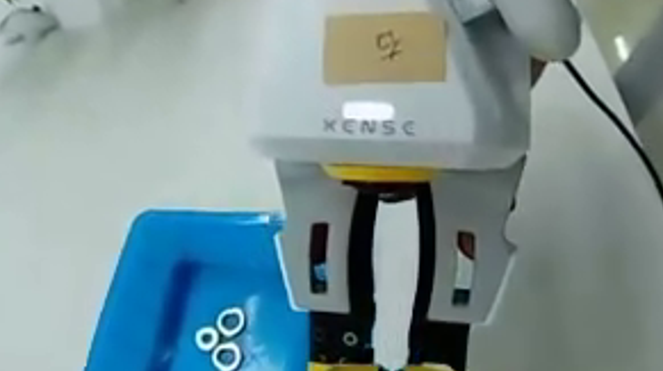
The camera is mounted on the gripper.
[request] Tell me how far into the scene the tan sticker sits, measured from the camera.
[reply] ~10.0cm
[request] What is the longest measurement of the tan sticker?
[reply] ~2.6cm
